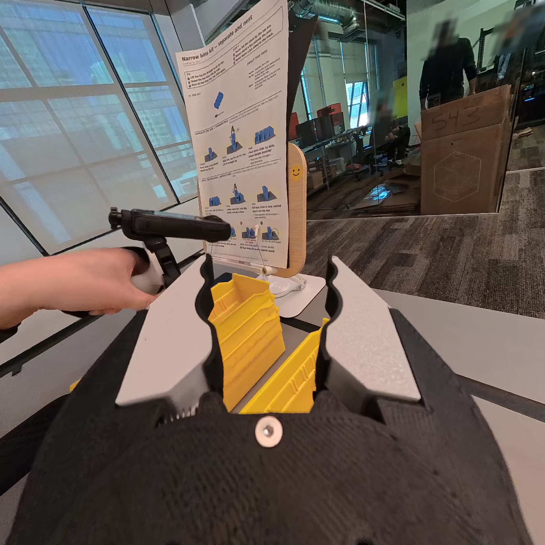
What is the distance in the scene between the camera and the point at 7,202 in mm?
2101

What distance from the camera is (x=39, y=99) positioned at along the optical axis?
85.28 inches

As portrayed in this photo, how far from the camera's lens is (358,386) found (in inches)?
2.50

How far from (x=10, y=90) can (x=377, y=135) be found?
5.001 meters

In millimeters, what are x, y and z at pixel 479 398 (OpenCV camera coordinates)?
(261, 158, 288)

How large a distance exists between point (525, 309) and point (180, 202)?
11.541 feet

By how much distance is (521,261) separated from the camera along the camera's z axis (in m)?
1.446

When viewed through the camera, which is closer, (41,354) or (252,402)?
(252,402)

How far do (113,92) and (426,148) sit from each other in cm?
333.5

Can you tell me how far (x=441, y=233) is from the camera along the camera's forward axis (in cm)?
201.1

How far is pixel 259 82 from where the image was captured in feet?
1.287

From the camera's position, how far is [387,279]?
1.683 meters

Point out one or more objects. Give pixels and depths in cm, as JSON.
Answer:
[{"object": "brown cardboard box", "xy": [463, 150], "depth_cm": 193.4}, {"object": "grey table", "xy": [442, 339], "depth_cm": 37.1}, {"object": "printed instruction sheet", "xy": [236, 132], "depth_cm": 45.2}]

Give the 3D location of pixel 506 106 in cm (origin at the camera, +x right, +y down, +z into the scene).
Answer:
(170.6, -121.1, 166.8)

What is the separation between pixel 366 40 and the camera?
4.754 meters

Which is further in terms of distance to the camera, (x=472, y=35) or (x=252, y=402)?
(x=472, y=35)

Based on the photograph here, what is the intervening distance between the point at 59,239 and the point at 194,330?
3190 millimetres

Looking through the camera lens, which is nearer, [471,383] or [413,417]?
[413,417]
